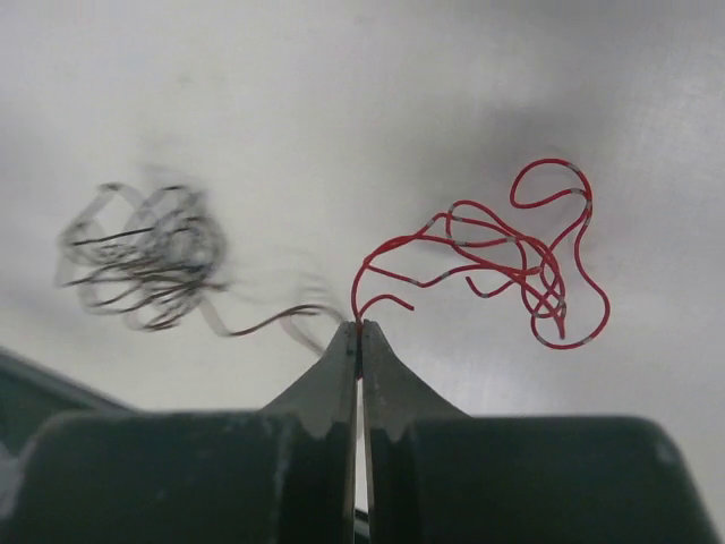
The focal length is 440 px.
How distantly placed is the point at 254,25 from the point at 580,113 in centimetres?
12.5

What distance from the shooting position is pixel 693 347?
15.8 cm

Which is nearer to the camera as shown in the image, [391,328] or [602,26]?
[602,26]

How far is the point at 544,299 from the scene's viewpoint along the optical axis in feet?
0.561

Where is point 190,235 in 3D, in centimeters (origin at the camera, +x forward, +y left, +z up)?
(22.9, 9.0, 2.2)

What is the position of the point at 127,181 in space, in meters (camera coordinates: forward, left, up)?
(0.230, 0.124, 0.050)

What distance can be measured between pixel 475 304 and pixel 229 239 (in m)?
0.123

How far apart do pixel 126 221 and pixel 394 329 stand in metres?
0.160

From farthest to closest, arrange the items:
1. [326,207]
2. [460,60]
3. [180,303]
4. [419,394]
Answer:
1. [180,303]
2. [326,207]
3. [460,60]
4. [419,394]

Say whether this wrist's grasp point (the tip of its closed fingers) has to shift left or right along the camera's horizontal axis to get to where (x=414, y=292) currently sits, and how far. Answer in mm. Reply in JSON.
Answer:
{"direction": "right", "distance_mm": 23}

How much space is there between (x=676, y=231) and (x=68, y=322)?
0.356 metres

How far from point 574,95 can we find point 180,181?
0.576ft

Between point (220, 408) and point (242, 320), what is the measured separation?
0.078 meters

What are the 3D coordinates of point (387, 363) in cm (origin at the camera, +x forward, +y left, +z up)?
(10.4, -0.6, -2.0)

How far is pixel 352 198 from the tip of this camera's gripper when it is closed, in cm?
6.2

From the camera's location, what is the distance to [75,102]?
0.726 feet

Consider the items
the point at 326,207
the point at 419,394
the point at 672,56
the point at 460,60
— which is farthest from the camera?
the point at 326,207

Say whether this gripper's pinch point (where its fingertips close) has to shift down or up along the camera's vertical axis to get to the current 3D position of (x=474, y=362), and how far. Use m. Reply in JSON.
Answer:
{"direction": "down", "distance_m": 0.020}

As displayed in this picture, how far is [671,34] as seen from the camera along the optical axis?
12.5 centimetres

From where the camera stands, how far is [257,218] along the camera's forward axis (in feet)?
0.682

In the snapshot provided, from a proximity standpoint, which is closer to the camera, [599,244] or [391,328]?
[599,244]

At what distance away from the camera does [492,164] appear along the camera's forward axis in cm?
15.8

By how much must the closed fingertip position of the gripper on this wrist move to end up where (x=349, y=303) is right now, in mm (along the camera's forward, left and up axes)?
(59, 5, 6)

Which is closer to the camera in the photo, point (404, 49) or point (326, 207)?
point (404, 49)

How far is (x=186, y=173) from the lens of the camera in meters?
0.213

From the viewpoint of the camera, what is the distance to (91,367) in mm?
322

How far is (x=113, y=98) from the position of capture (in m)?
0.211
